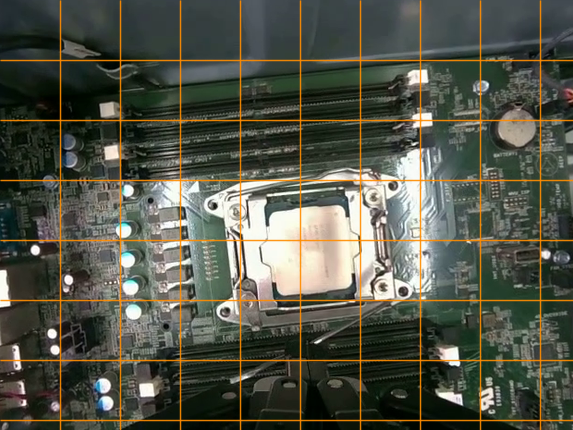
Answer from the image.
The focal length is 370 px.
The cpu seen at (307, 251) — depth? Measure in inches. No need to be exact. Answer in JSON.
{"value_in": 7}
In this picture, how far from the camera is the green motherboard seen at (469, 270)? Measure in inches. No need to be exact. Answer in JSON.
{"value_in": 8}
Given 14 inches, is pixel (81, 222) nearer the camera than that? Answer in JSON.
{"value": true}
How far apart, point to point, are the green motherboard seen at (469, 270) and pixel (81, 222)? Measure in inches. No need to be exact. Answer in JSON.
{"value_in": 8}
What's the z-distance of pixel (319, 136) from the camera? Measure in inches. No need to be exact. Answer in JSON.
{"value_in": 8}
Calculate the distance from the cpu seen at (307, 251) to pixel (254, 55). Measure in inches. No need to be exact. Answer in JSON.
{"value_in": 4}
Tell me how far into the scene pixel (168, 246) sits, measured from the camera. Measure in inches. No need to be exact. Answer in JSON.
{"value_in": 7}
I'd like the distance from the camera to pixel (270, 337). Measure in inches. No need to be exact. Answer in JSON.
{"value_in": 8}
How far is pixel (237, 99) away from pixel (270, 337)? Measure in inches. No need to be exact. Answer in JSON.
{"value_in": 5}
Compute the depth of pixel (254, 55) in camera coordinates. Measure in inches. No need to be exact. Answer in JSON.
{"value_in": 7}
